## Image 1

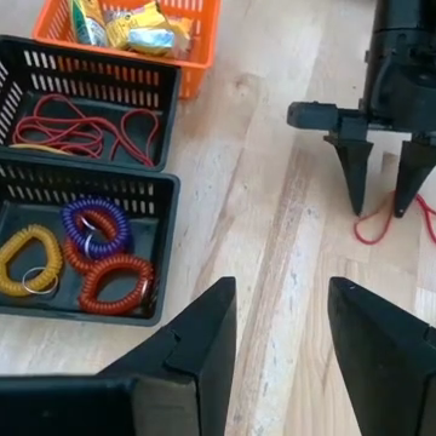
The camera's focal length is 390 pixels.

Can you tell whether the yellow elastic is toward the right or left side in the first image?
Left.
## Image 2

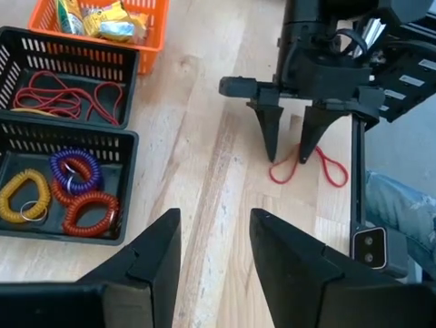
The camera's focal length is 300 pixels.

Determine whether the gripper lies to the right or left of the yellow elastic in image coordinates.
Right.
